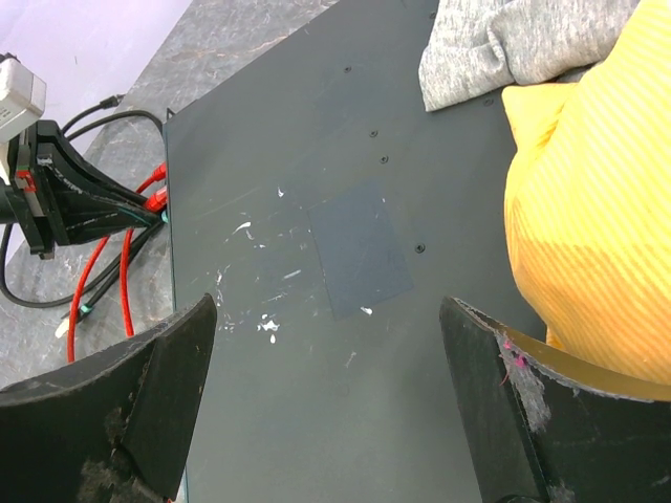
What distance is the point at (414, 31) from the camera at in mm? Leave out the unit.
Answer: 290
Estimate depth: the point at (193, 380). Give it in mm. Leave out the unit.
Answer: 125
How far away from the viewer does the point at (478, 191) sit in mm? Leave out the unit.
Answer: 226
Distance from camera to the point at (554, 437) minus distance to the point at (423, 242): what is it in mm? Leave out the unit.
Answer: -157
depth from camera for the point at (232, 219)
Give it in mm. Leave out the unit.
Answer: 311
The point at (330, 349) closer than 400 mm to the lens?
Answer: Yep
